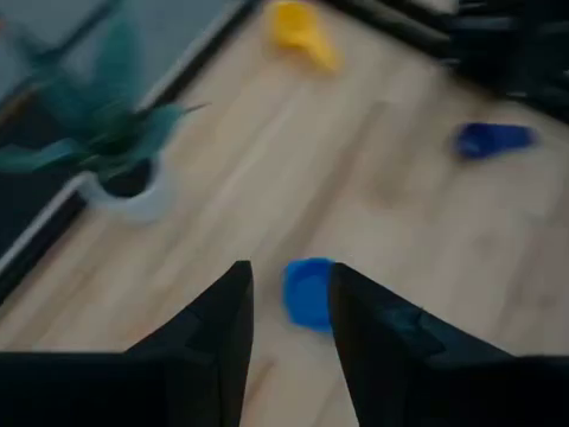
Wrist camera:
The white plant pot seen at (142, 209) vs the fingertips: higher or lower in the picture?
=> higher
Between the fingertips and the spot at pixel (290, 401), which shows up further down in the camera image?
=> the spot at pixel (290, 401)
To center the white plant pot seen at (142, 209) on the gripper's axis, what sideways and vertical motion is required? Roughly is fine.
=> left: 6 inches, then down: 4 inches
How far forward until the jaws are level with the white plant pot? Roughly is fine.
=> 14 inches
